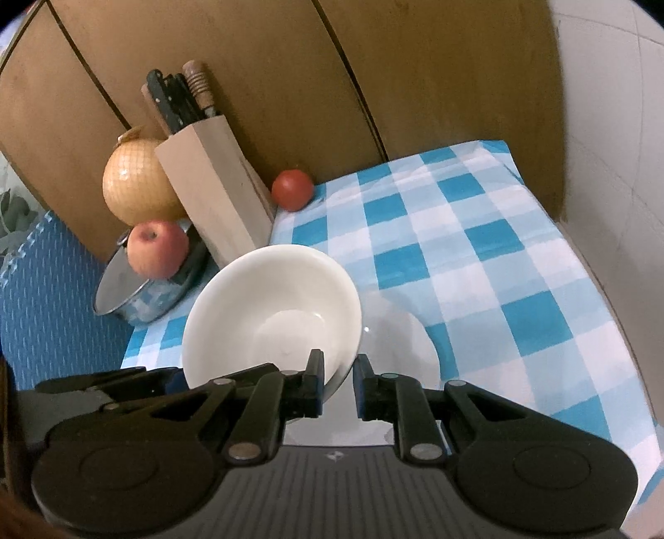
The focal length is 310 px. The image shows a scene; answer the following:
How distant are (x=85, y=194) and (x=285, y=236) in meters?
0.500

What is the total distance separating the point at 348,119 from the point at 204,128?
0.720 ft

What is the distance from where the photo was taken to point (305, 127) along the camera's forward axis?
0.441 m

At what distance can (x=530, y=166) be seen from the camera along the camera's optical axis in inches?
18.47

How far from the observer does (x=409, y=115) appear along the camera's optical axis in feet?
1.374

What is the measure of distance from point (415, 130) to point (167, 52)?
41.5 cm

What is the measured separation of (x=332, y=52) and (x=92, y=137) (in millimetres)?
465

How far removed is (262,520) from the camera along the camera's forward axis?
37 mm

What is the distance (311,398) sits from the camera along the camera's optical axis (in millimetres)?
94

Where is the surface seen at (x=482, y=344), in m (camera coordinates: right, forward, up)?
(0.125, 0.238, -0.048)

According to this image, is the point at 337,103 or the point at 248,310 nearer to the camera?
the point at 248,310

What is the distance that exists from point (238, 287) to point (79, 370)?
0.750 metres

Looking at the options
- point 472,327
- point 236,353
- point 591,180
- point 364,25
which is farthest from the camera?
point 591,180

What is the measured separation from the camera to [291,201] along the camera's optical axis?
0.461 meters

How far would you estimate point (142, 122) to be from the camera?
39.5cm

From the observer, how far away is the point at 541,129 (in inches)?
16.09

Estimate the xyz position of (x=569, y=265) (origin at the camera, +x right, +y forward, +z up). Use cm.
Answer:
(23.4, 24.3, 2.2)

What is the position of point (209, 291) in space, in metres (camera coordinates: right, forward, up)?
(-0.076, 0.178, -0.002)

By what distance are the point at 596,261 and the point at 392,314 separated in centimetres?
51.1

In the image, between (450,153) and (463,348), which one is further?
(450,153)

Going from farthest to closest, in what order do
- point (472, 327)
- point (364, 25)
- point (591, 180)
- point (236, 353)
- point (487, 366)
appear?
point (591, 180), point (364, 25), point (472, 327), point (487, 366), point (236, 353)

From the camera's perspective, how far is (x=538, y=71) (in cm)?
32.8

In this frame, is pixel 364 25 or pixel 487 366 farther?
pixel 364 25
